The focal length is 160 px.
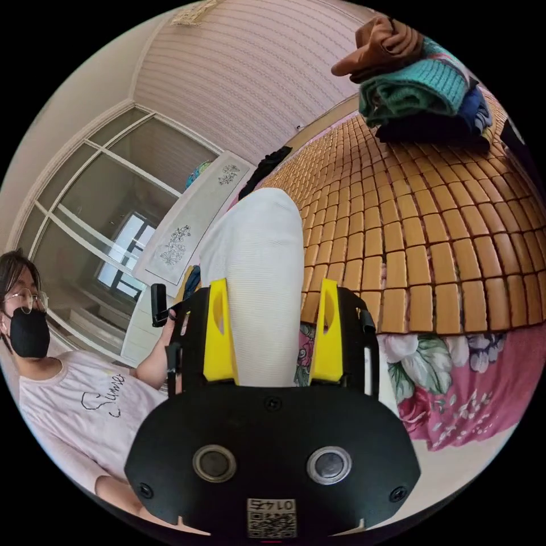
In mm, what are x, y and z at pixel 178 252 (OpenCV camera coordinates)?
(-928, -253, 1361)

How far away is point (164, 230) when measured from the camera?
1297mm

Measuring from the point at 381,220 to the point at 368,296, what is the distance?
0.11 metres

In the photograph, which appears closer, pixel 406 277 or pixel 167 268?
pixel 406 277

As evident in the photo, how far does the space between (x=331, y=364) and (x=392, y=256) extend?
0.513 feet

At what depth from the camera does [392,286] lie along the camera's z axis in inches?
5.56

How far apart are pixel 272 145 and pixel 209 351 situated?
7.580 ft

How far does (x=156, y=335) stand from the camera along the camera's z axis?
1.30m

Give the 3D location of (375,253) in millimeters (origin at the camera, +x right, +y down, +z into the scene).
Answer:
(122, -31, 174)

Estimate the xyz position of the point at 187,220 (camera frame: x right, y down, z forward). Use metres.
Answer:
(-0.899, -0.592, 1.425)

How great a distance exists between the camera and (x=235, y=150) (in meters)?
1.74

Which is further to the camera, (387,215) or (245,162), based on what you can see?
(245,162)

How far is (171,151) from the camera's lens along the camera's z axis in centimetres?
170.7

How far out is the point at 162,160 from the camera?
1.85 metres

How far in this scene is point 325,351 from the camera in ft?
0.22

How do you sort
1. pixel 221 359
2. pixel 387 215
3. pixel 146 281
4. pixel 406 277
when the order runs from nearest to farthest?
pixel 221 359, pixel 406 277, pixel 387 215, pixel 146 281

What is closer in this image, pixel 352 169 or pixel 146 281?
pixel 352 169

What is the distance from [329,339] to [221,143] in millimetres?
2560

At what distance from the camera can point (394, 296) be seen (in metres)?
0.14

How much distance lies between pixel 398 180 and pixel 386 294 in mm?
193

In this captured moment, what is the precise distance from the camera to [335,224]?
0.826ft

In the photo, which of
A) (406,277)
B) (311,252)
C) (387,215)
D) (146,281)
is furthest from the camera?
(146,281)

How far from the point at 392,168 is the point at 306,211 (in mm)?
203
